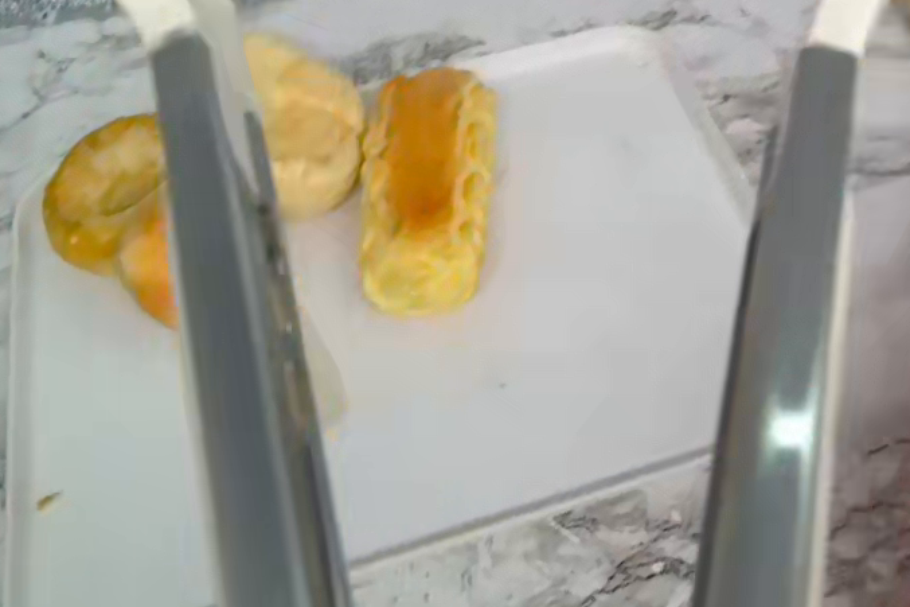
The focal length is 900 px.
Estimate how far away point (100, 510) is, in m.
0.393
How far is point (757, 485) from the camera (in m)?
0.070
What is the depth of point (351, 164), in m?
0.464
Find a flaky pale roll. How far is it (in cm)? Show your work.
Location: (430, 147)
Edge pixels: (424, 313), (431, 70)
Apparent size = sqrt((431 - 424)**2 + (313 - 70)**2) = 243 px
Physical size ~ 12.2 cm
Distance = focal length * physical size / apparent size = 900 * 12.2 / 243 = 45.2 cm
